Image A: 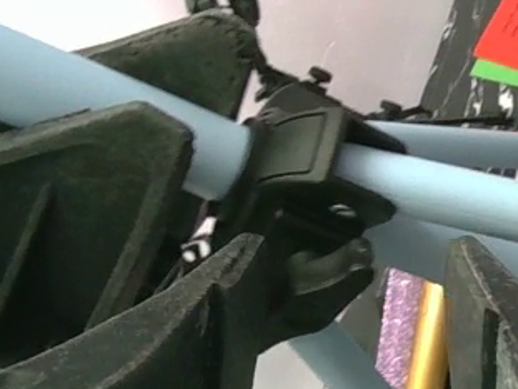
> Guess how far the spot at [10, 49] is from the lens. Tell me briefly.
It's 15 centimetres away.
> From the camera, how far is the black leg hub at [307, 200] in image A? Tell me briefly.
15 centimetres.
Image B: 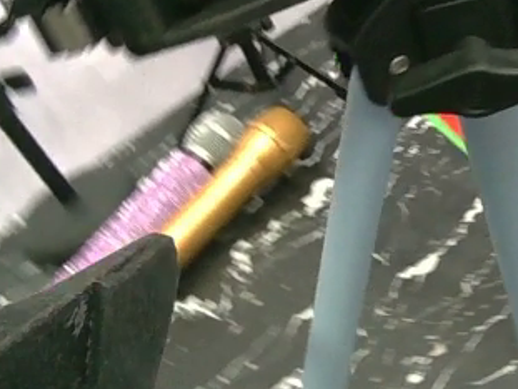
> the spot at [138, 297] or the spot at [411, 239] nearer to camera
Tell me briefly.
That's the spot at [138, 297].
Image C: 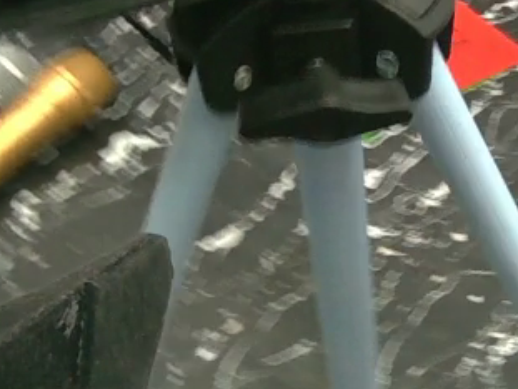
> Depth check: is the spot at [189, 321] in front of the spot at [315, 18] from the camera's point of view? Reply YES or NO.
NO
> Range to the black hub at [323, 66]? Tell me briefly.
Roughly 15 centimetres.
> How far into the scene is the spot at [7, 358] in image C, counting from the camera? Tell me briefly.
Approximately 9 centimetres.
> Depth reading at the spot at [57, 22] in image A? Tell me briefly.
Its depth is about 73 centimetres.
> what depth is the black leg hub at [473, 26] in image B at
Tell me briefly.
Approximately 14 centimetres.
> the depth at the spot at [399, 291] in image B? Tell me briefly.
Roughly 47 centimetres.
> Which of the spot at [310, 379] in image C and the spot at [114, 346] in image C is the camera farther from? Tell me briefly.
The spot at [310, 379] in image C is further away.
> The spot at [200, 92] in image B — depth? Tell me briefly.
About 77 centimetres.
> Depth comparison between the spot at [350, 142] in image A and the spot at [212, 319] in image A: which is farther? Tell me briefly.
Looks like the spot at [350, 142] in image A.
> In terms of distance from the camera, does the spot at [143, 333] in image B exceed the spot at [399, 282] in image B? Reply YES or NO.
NO
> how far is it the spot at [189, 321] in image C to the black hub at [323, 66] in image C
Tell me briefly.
Estimated: 32 centimetres.
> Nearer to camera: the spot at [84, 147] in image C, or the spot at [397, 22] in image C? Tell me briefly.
The spot at [397, 22] in image C, by the look of it.
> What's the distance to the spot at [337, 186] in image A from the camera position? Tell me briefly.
It's roughly 14 centimetres from the lens.
